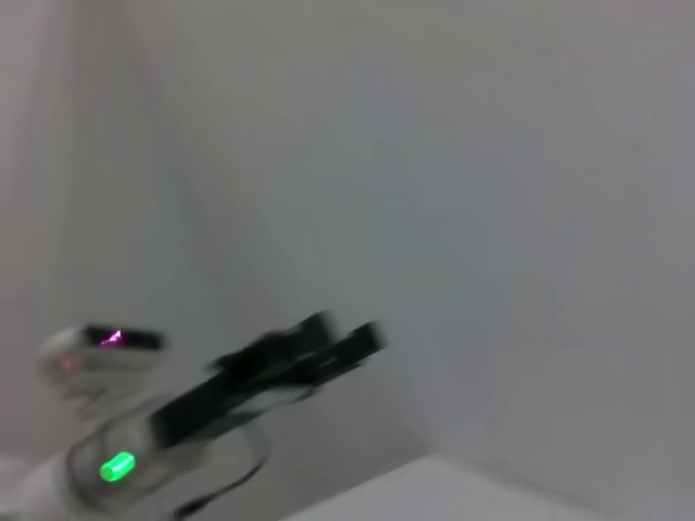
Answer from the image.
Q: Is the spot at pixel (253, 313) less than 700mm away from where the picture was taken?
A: No.
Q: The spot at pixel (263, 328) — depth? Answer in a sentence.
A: The estimated depth of the spot at pixel (263, 328) from the camera is 1073mm.
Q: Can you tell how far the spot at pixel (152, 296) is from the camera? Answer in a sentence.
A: The camera's distance to the spot at pixel (152, 296) comes out to 1020mm.
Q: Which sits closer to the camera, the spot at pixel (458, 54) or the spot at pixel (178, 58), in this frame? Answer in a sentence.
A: Of the spot at pixel (458, 54) and the spot at pixel (178, 58), the lower depth value goes to the spot at pixel (458, 54).
